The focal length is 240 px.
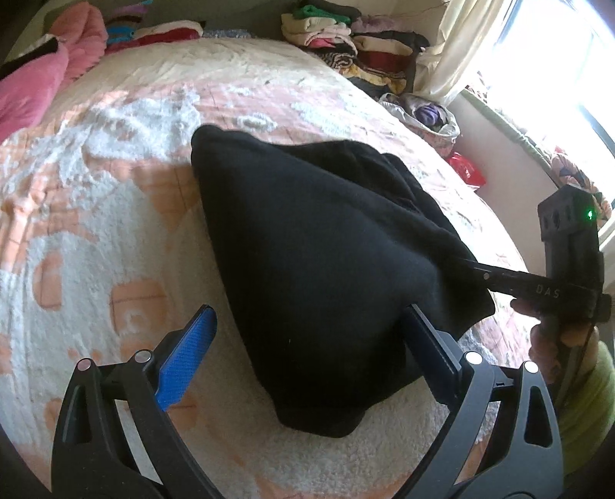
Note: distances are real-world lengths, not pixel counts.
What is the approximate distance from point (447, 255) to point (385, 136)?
0.336 m

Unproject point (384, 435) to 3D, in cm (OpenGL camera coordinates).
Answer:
(5.2, -12.7, -11.3)

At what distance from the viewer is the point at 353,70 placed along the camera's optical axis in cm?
117.6

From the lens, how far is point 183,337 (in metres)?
0.079

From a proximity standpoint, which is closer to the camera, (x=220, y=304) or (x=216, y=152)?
(x=220, y=304)

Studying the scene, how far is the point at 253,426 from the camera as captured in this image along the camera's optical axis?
0.338ft

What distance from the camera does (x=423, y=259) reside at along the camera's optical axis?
0.150 meters

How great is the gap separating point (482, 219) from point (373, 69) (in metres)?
1.447

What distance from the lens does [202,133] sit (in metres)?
0.190

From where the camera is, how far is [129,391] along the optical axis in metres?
0.044

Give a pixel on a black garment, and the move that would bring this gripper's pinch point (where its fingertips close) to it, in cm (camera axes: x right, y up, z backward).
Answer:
[308,246], offset (0.1, 3.4, 0.6)

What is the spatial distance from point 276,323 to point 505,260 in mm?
391

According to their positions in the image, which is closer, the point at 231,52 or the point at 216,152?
the point at 216,152

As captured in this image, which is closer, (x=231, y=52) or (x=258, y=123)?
(x=258, y=123)

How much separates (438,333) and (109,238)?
0.227 metres

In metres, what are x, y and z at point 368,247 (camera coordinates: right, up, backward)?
(0.036, -0.001, -0.135)

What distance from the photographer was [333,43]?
105.3cm

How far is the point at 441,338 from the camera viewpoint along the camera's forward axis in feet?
0.252
